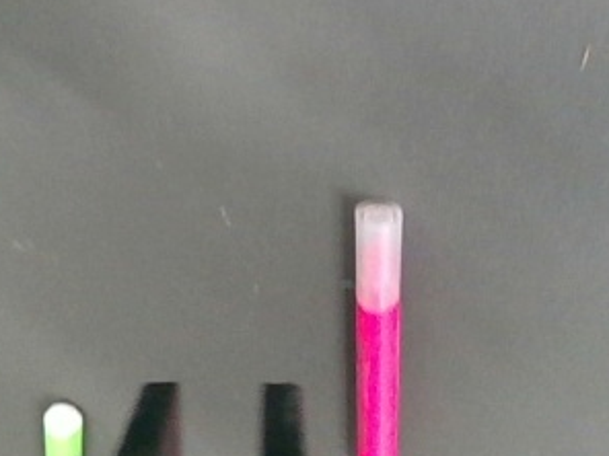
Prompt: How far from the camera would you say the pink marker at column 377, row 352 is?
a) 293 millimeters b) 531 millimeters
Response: a

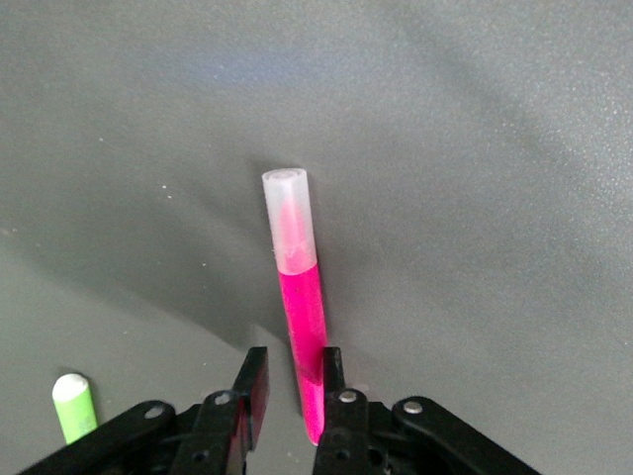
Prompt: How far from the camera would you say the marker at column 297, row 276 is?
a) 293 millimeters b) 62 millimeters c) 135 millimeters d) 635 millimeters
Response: c

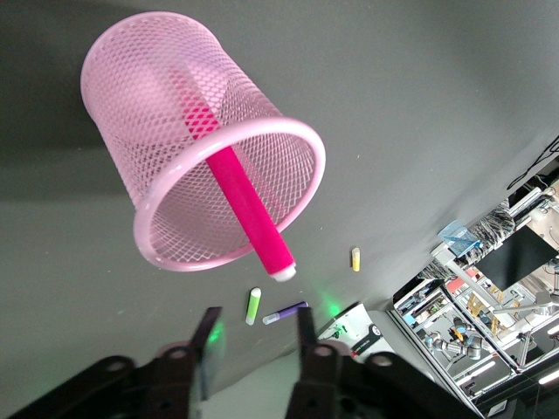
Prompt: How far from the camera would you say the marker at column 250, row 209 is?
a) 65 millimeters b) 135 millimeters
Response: b

